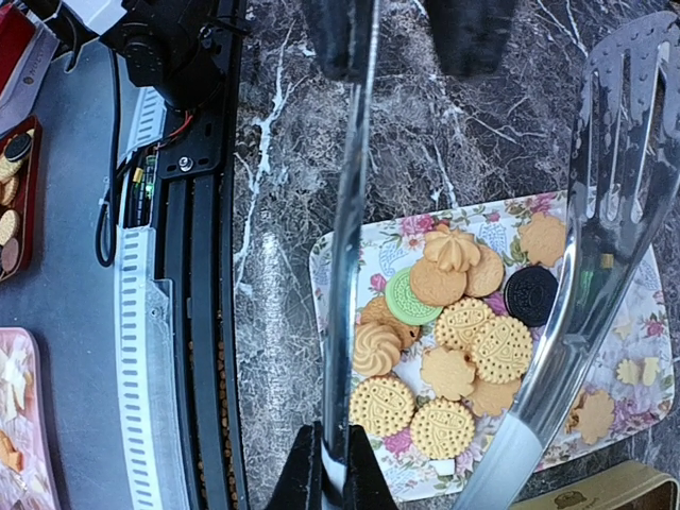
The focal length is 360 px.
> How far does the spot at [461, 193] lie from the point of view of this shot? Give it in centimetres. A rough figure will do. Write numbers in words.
twenty-eight centimetres
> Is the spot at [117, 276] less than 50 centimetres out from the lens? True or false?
true
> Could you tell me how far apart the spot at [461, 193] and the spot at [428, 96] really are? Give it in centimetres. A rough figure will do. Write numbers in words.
ten centimetres
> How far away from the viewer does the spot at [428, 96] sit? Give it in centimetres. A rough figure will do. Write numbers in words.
thirty-one centimetres
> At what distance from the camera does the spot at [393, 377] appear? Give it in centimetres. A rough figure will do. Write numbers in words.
twenty-five centimetres
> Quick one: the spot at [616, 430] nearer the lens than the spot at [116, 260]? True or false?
true
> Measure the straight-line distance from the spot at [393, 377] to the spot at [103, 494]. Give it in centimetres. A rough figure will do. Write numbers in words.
thirty-two centimetres
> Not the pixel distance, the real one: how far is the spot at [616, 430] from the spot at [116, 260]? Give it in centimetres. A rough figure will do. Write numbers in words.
forty-eight centimetres
